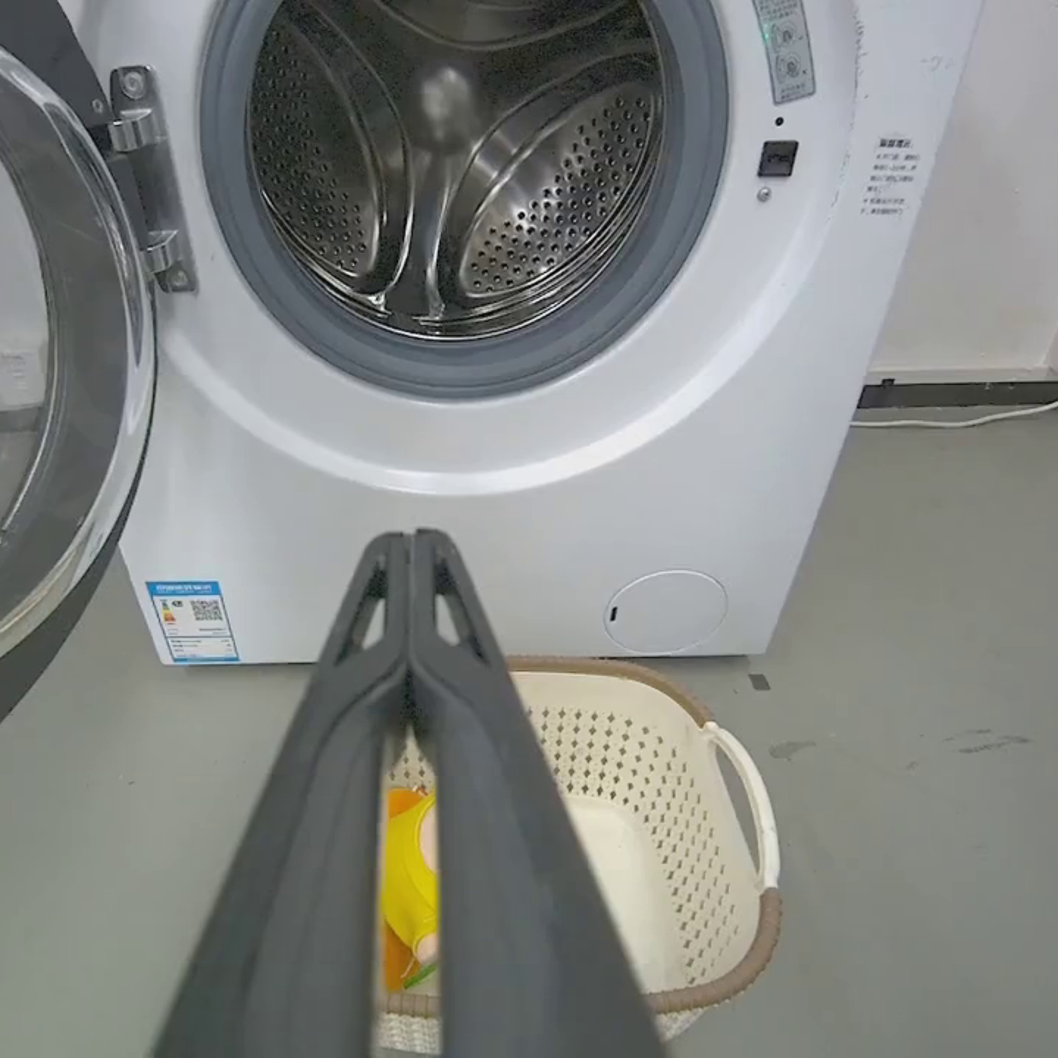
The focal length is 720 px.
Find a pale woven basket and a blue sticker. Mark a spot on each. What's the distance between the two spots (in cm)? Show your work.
Pale woven basket: at (634, 744), depth ≈ 56.5 cm
Blue sticker: at (190, 604), depth ≈ 67.3 cm
Difference in the image plane ≈ 39.9 cm
Depth difference = 67.3 - 56.5 = 10.8 cm
Total distance = √(difference in the image plane² + depth difference²) = √(39.9² + 10.8²) = 41.3 cm
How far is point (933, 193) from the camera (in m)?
0.943
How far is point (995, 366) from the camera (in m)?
1.096
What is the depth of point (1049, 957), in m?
0.498
